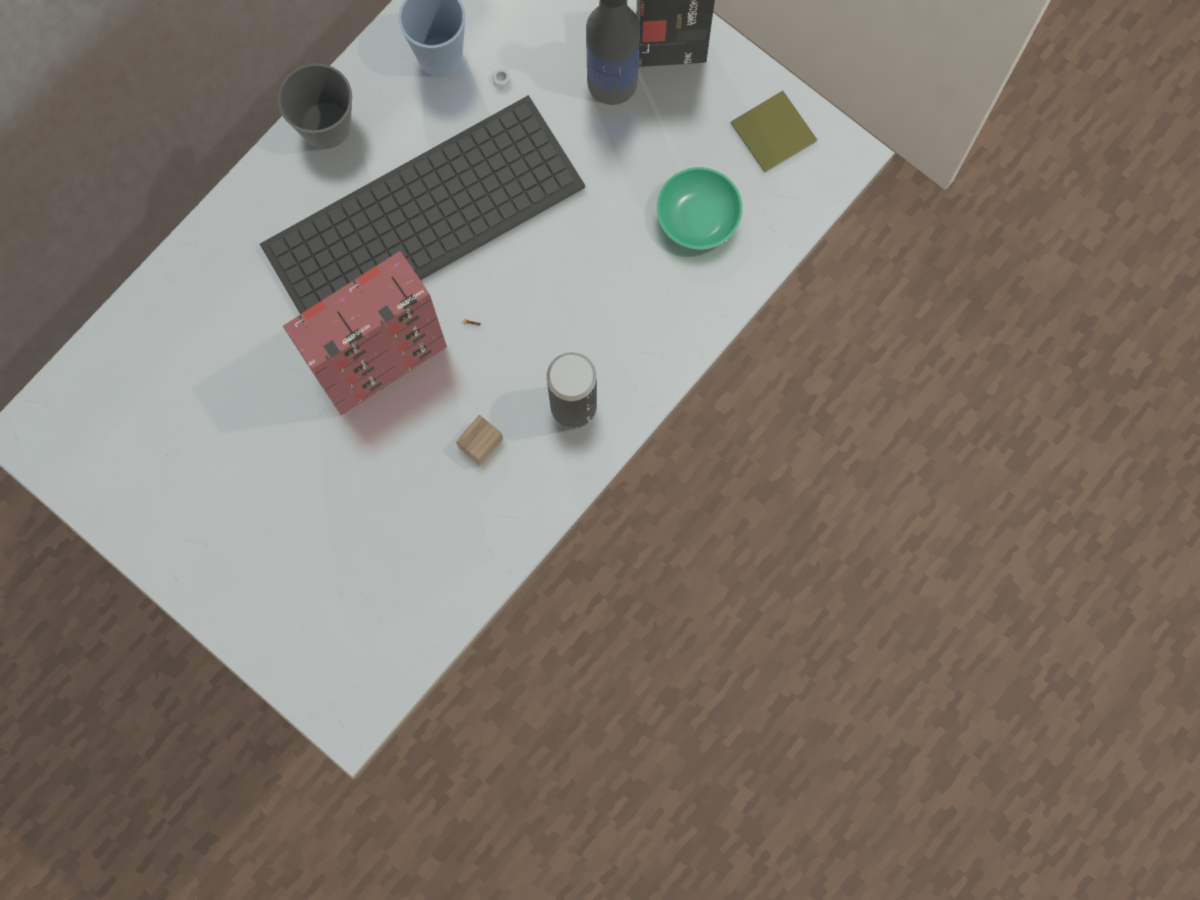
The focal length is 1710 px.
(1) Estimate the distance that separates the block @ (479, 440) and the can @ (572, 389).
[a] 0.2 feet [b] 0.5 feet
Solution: [b]
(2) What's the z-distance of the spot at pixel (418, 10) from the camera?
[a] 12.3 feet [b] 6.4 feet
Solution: [b]
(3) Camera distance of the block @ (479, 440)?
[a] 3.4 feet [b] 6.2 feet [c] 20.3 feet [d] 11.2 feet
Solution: [b]
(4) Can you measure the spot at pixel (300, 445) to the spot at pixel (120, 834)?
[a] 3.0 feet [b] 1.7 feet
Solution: [a]
